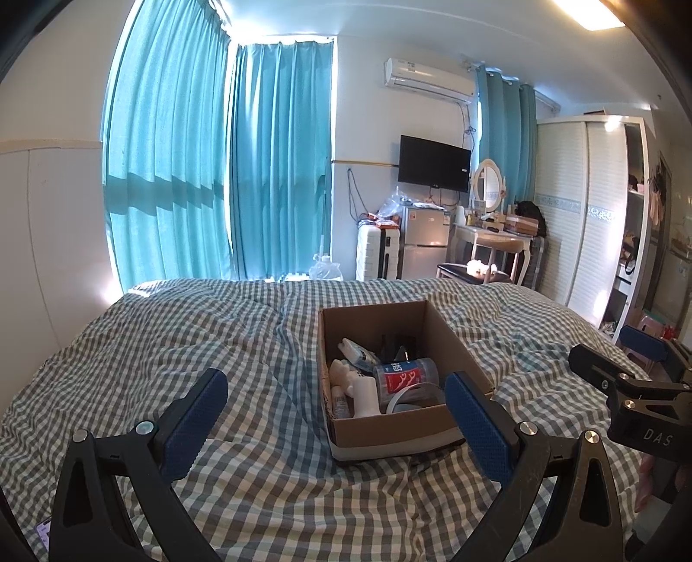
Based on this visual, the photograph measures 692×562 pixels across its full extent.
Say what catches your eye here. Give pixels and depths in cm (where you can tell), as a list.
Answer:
- white packet [357, 351]: 39.6 cm
- white suitcase [376, 253]: 201.1 cm
- open cardboard box [385, 428]: 24.6 cm
- dressing table [497, 242]: 138.3 cm
- wardrobe [584, 207]
- small fridge [426, 242]: 205.8 cm

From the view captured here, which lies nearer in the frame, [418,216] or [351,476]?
[351,476]

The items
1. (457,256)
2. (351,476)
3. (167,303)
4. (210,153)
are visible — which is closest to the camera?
(351,476)

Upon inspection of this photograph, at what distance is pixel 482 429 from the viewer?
0.244ft

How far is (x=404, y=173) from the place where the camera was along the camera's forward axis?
210.6 centimetres

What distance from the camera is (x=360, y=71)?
69.54 inches

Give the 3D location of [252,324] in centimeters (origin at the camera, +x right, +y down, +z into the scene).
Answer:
(-17.7, 5.9, 54.2)

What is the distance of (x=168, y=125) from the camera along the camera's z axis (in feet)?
3.11

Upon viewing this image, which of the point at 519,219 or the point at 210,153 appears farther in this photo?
the point at 519,219

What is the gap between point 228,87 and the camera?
1653mm

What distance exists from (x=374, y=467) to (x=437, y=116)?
2707mm

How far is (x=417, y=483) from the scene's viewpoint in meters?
0.26

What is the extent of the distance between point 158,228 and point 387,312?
1.19 metres

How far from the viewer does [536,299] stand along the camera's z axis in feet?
2.17

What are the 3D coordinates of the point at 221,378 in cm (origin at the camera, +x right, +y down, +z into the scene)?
(-4.8, 3.5, 10.1)

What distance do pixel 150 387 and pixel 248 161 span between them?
2262 millimetres

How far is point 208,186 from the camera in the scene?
5.224 ft

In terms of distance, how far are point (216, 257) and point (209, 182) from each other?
0.56m
